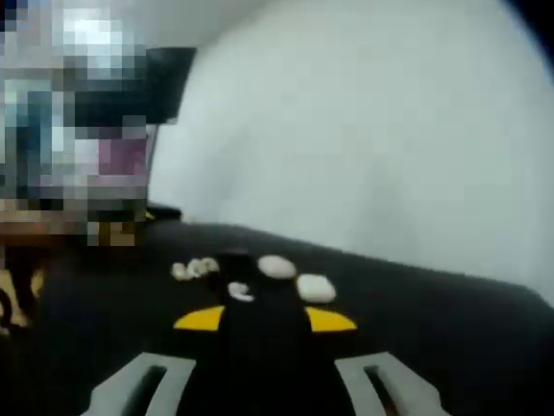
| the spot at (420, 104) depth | 439 mm. |
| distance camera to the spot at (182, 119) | 1489 mm. |
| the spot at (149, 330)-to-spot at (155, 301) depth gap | 47 mm. |
